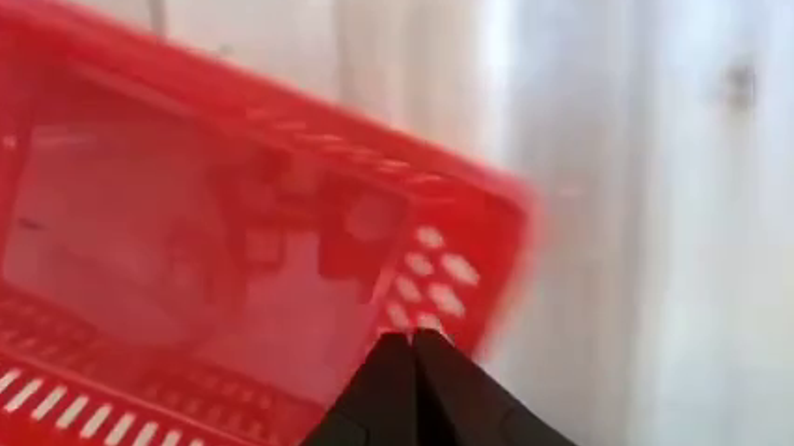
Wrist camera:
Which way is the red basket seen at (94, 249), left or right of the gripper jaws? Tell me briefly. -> The red basket seen at (94, 249)? left.
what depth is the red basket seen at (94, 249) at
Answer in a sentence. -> It's roughly 16.9 cm from the lens.
